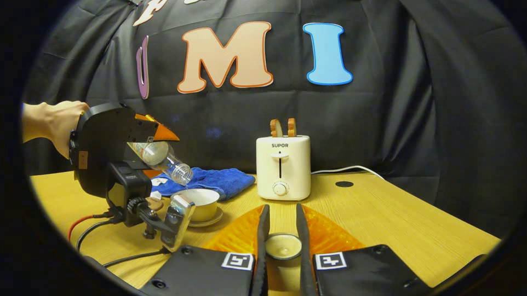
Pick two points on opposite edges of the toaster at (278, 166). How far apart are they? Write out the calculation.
Real size ≈ 12.7 cm
Edge pixels: (256, 166), (310, 166)
Size in the image = 310 − 256 = 54 px
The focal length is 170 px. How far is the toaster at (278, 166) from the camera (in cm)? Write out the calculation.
Distance from the camera = focal length × real size / size in the image = 170 × 12.7 / 54 = 40.0 cm
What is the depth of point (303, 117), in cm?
60.3
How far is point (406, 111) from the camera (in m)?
0.540
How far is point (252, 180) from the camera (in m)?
0.515
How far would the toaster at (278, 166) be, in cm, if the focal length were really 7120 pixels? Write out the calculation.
Distance from the camera = focal length × real size / size in the image = 7120 × 12.7 / 54 = 1674.5 cm
